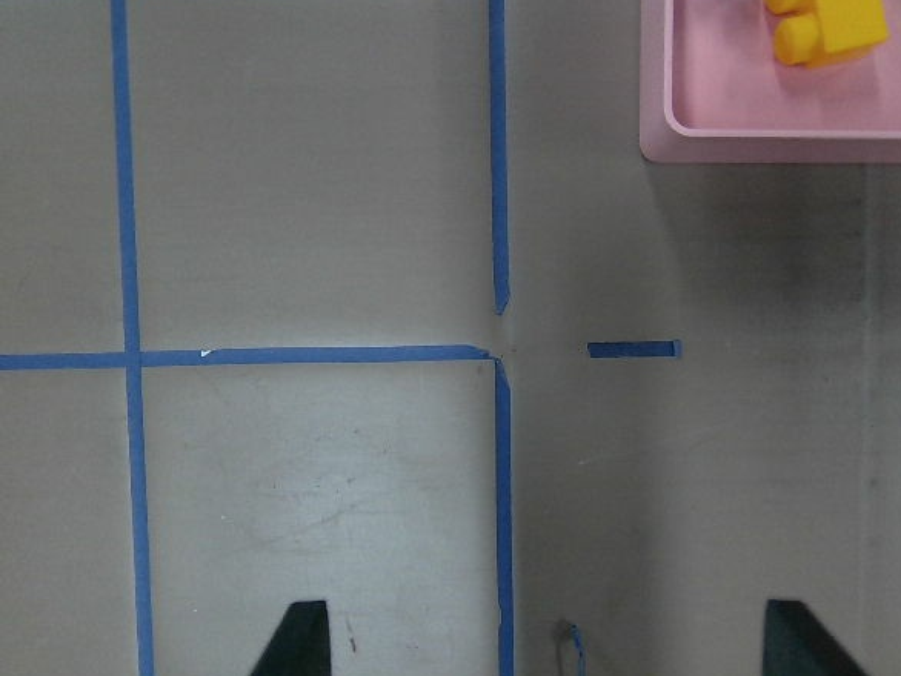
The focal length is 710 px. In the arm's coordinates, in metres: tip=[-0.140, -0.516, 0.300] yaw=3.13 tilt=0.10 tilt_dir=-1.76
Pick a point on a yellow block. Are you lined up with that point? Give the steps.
Yellow block: pixel (835, 22)
Spot straight below the gripper: (511, 438)
Offset right in the picture ≈ 0.194 m
Offset up in the picture ≈ 0.246 m
Picture right, in the arm's axes = (cos(yaw), sin(yaw)) = (cos(3.13), sin(3.13)) = (-1.000, 0.012)
Picture up, in the arm's axes = (-sin(yaw), cos(yaw)) = (-0.012, -1.000)
Move = offset right × picture right + offset up × picture up = 0.194 × (-1.000, 0.012) + 0.246 × (-0.012, -1.000) = (-0.197, -0.244) m
Target = tip + move = (-0.140, -0.516) + (-0.197, -0.244) = (-0.337, -0.760) m
Distance to move = √((-0.197)² + (-0.244)²) = 0.314 m
Lined up (within 0.02 m)? 0.314 ≥ 0.02, so no
